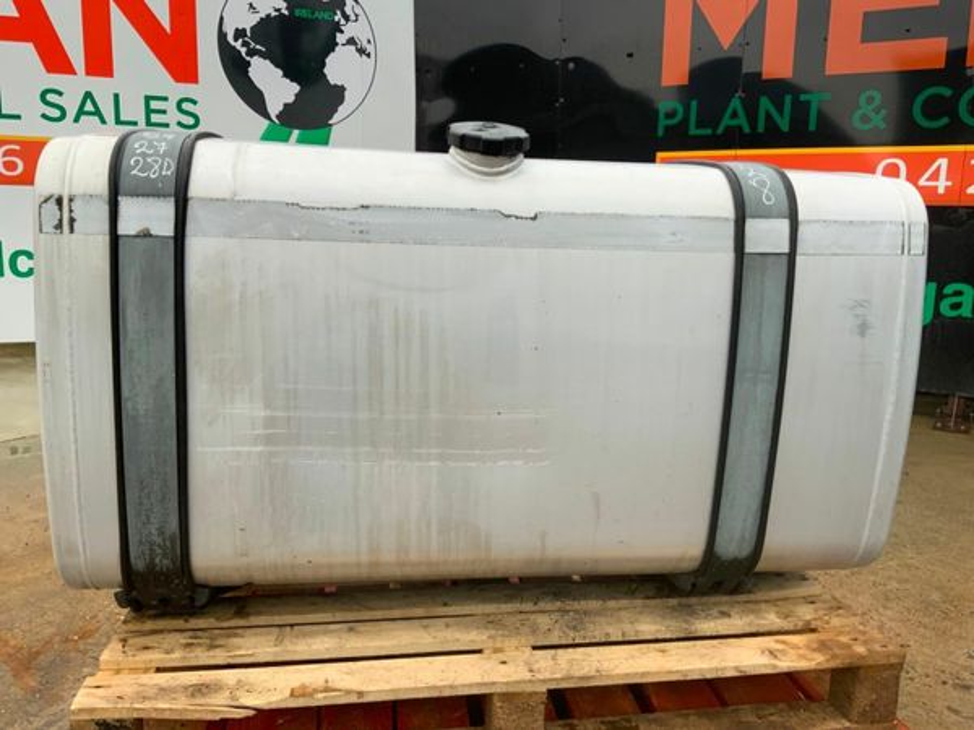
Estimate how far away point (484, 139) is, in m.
1.207
